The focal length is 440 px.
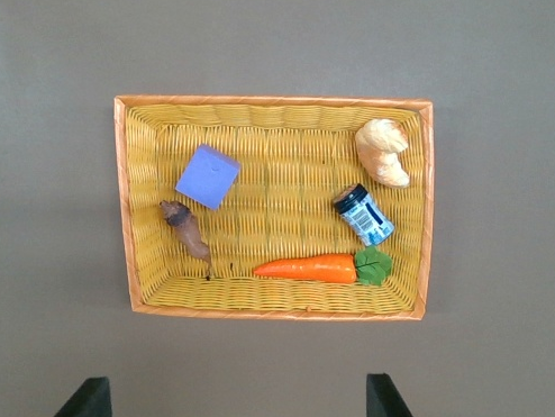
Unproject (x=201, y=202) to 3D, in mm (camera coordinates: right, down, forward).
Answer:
(-97, -7, 554)

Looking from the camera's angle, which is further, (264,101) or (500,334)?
(500,334)

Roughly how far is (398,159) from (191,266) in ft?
1.063

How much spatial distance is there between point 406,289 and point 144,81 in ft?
1.494

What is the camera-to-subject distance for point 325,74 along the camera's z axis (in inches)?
23.29

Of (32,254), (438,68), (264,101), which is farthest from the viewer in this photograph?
(32,254)

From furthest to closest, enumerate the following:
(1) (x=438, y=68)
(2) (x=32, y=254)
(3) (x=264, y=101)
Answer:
1. (2) (x=32, y=254)
2. (1) (x=438, y=68)
3. (3) (x=264, y=101)

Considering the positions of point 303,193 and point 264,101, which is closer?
point 264,101

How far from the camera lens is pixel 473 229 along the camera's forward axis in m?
0.621

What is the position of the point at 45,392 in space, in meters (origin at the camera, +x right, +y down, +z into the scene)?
(-0.363, 0.289, 0.659)

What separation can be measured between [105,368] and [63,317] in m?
0.100

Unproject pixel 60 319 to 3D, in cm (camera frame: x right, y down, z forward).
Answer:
(-32.9, 16.8, 64.2)

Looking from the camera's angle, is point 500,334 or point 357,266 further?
point 500,334

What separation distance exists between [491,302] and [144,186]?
1.714 ft

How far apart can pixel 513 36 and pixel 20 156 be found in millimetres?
695

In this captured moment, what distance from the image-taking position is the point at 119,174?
543mm

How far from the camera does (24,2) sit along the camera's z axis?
580mm

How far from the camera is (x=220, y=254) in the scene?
2.046 ft

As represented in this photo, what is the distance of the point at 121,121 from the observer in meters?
0.532

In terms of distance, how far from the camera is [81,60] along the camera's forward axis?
590 millimetres

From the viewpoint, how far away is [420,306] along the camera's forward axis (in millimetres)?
579

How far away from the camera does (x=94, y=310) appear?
0.640 m

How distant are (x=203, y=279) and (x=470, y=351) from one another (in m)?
0.411
